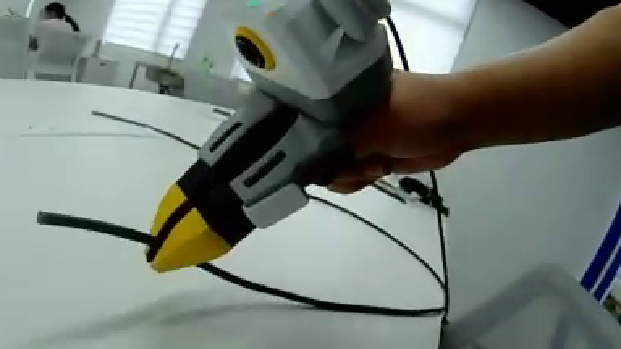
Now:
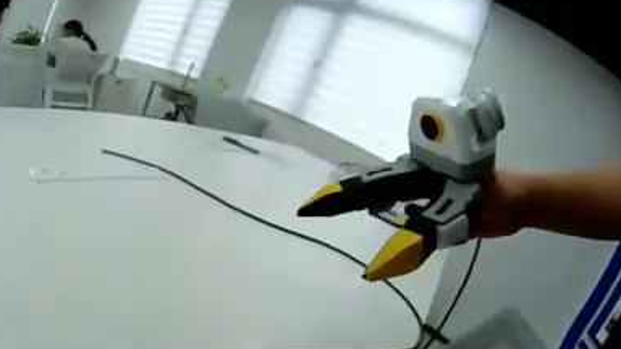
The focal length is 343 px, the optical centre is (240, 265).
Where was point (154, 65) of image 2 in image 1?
[137, 47]
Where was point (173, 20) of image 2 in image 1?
[157, 1]
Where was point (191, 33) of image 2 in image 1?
[175, 14]
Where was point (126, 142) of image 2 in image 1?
[117, 107]
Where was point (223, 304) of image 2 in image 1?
[245, 255]
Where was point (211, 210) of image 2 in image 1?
hidden
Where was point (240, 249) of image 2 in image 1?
hidden
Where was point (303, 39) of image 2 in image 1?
hidden
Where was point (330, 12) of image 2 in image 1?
out of view
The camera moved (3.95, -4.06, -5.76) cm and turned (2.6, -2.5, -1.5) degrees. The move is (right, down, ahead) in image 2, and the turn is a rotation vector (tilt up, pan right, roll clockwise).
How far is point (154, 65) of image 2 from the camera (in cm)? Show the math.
Same point in image 1: (137, 47)
Lens distortion: too large to triangulate
Estimated depth ≈ 378.3 cm
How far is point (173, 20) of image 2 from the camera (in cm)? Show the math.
Same point in image 1: (157, 1)
Lens distortion: too large to triangulate
Estimated depth ≈ 349.1 cm
